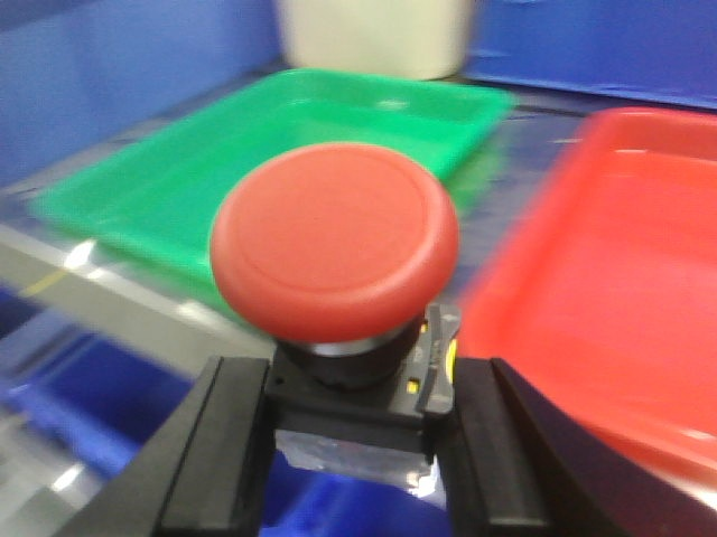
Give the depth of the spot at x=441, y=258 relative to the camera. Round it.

3 inches

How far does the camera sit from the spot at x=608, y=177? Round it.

16 inches

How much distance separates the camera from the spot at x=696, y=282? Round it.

13 inches

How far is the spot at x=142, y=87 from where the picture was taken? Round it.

23 inches

